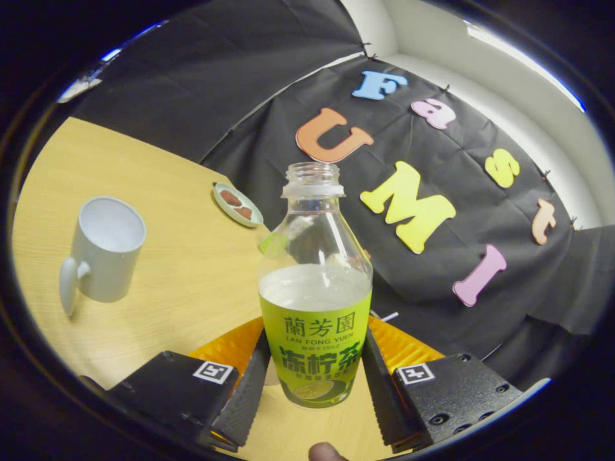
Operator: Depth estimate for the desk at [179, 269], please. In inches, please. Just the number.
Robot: 11.1
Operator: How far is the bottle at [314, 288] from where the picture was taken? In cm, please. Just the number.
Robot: 8.7
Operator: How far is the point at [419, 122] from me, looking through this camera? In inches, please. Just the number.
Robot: 26.2
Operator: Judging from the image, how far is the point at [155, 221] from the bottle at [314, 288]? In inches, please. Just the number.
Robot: 14.9
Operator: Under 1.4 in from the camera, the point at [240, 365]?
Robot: No.
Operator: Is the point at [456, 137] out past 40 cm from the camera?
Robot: Yes.
